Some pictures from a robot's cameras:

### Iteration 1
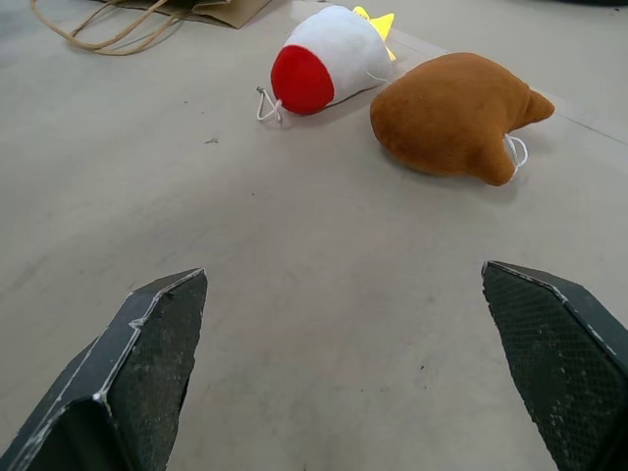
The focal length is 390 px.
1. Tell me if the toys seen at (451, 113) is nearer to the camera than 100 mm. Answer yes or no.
No
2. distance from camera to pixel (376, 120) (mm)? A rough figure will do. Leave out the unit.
231
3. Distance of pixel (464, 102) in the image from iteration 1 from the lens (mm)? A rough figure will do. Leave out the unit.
209

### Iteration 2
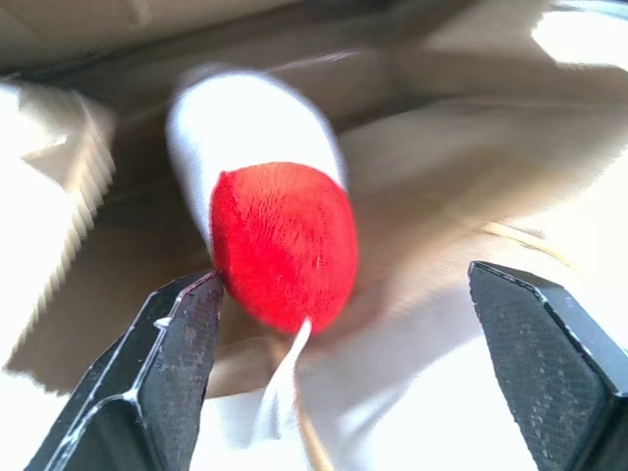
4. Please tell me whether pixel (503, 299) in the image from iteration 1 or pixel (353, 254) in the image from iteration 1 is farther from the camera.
pixel (353, 254) in the image from iteration 1
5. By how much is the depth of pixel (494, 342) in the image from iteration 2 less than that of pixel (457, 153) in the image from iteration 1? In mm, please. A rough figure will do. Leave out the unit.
120
